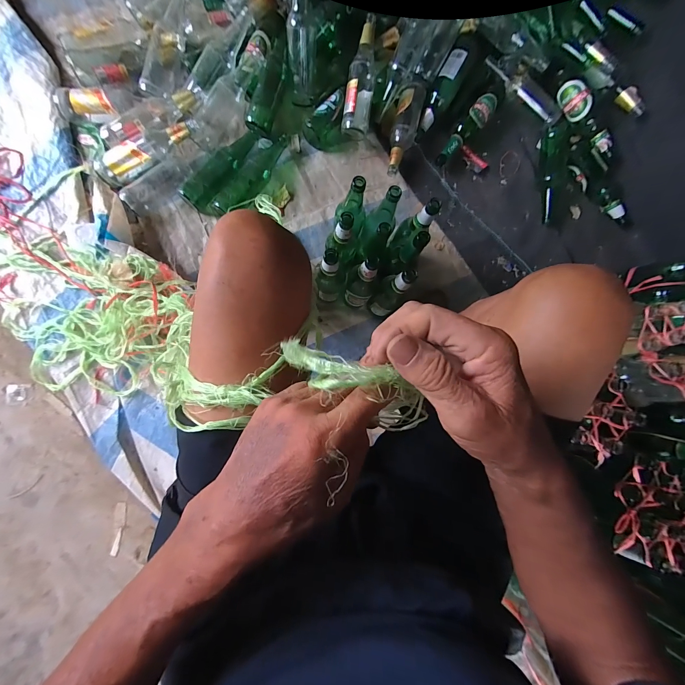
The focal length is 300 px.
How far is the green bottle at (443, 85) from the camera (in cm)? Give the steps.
Edges: (474, 30), (415, 141)
True size ≈ 36.2 cm
Size in the image = √((474 − 415)² + (141 − 30)²) = 126 px
Distance from the camera = focal length × true size / size in the image = 300 × 36.2 / 126 = 86.2 cm
